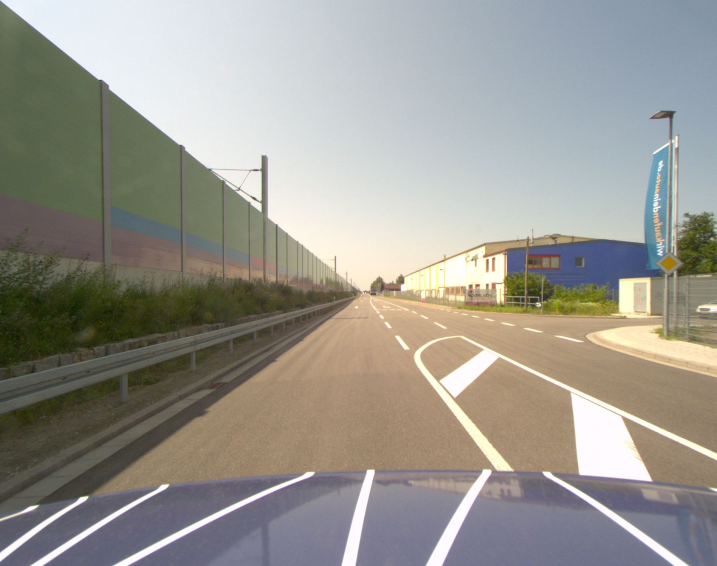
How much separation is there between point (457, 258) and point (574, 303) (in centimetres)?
2941

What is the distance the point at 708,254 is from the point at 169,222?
1764 inches

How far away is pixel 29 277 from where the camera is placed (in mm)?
5893

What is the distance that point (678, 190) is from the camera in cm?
1314

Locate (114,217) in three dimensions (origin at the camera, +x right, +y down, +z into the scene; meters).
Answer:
(-6.43, -1.70, 9.46)

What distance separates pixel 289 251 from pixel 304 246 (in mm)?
7660

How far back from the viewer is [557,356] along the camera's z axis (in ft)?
30.3

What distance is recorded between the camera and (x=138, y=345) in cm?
793

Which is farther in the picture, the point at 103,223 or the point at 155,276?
the point at 155,276

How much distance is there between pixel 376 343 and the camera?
11503 mm

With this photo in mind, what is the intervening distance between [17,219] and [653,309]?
111 ft

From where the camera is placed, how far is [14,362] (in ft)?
17.3

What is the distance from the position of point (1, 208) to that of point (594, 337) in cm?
1829

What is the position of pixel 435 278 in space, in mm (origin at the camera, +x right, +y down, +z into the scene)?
(17950, -852, 79306)

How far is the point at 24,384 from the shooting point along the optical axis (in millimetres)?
5087

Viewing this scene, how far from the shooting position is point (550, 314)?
88.6ft

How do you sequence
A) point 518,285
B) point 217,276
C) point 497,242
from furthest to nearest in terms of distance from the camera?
point 497,242, point 518,285, point 217,276

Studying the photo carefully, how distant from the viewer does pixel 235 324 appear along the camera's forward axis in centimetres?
1285

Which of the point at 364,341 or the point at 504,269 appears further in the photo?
the point at 504,269

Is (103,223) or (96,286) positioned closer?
(96,286)

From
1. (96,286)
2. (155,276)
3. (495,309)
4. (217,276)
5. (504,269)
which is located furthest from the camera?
(504,269)

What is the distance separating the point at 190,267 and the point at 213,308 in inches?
91.9

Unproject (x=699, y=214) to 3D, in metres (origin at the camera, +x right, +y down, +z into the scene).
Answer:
(34.57, -6.87, 33.82)
